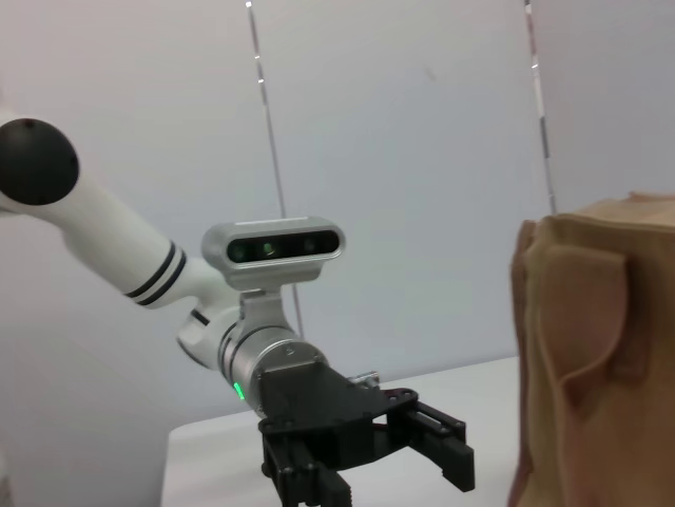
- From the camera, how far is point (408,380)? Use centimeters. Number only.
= 90.3
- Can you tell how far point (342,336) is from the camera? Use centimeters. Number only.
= 90.0
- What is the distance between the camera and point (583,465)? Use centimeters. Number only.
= 33.0
